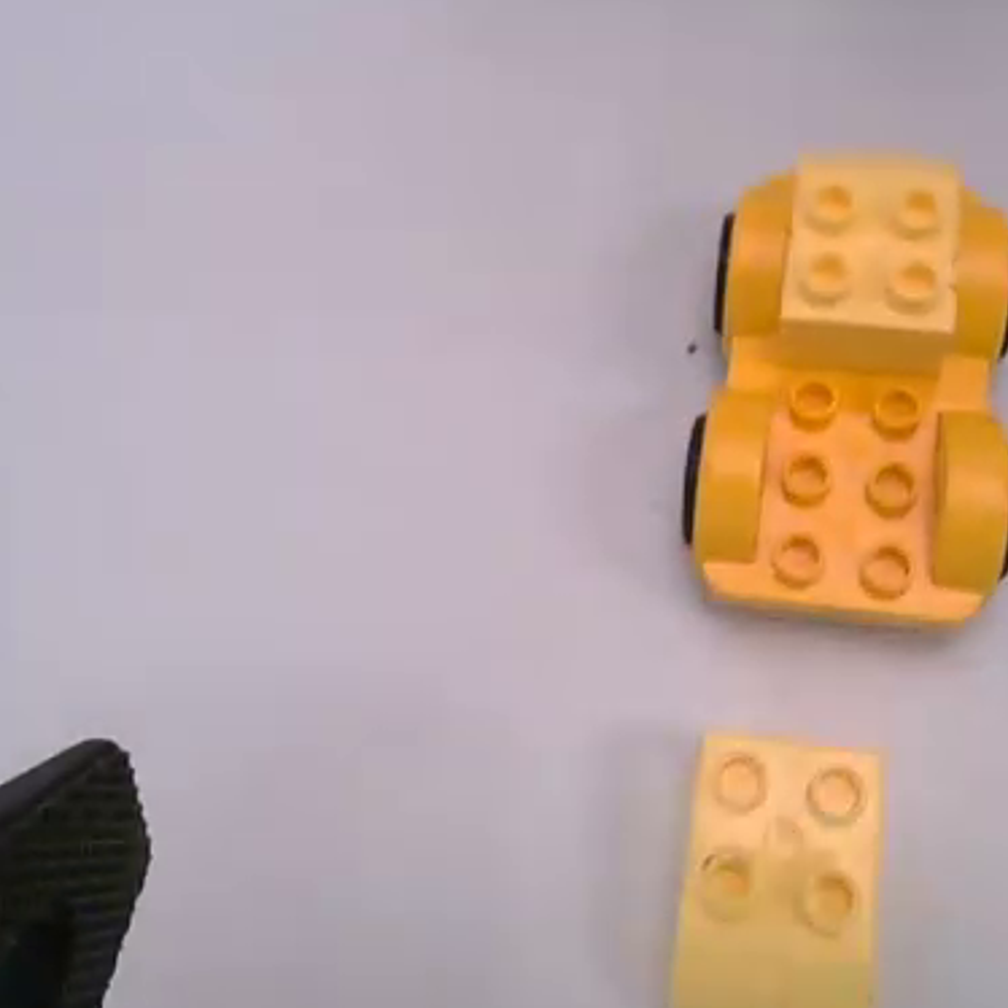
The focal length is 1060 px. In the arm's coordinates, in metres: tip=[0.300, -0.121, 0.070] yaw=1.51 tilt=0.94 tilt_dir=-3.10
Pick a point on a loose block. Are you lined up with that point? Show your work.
Loose block: at (780, 917)
Spot straight below the gripper: (727, 866)
Offset right in the image ≈ 0.008 m
Offset up in the image ≈ -0.007 m
Image right, in the arm's axes = (cos(yaw), sin(yaw)) = (cos(1.51), sin(1.51)) = (0.061, 0.998)
Image up, in the arm's axes = (-sin(yaw), cos(yaw)) = (-0.998, 0.061)
Move = offset right * image right + offset up * image up = 0.008 * (0.061, 0.998) + (-0.007) * (-0.998, 0.061) = (0.007, 0.008) m
Target = tip + move = (0.300, -0.121) + (0.007, 0.008) = (0.307, -0.113) m
Distance to move = sqrt(0.007^2 + 0.008^2) = 0.011 m
Lined up (within 0.02 m)? 0.011 < 0.02, so yes
